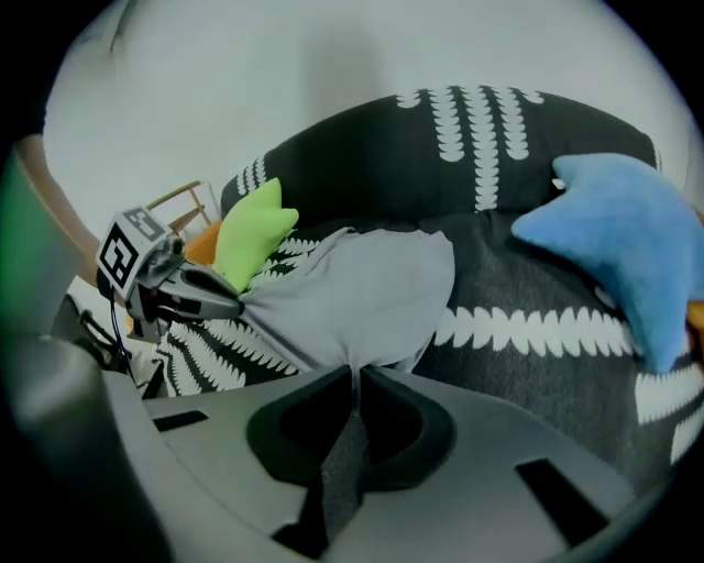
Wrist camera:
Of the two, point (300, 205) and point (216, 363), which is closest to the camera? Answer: Point (216, 363)
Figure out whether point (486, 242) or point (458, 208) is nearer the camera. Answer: Point (486, 242)
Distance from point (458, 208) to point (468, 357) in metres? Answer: 0.315 m
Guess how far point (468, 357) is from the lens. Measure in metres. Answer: 0.124 m
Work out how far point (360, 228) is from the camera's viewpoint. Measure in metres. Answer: 0.370 m
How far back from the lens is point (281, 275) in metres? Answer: 0.323 m
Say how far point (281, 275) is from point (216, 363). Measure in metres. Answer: 0.200 m
